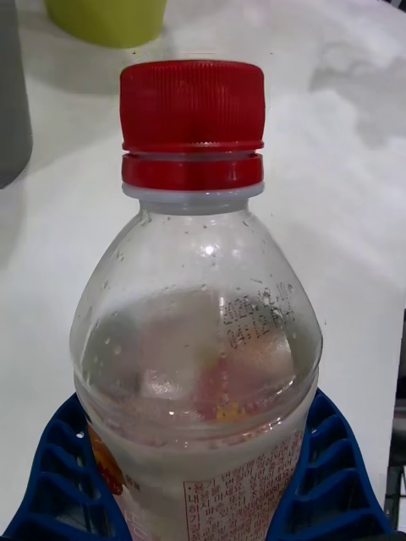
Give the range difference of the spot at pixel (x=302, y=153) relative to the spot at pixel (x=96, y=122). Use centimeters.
The spot at pixel (x=302, y=153) is 6.7 centimeters farther back.
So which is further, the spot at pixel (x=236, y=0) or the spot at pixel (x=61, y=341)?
The spot at pixel (x=236, y=0) is the farther one.
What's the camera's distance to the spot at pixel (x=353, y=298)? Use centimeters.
Estimated at 36.2 centimeters.
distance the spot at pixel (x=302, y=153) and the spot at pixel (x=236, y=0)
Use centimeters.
33.8 centimeters or so.
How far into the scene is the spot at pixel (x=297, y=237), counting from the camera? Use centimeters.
It's 37.9 centimeters away.
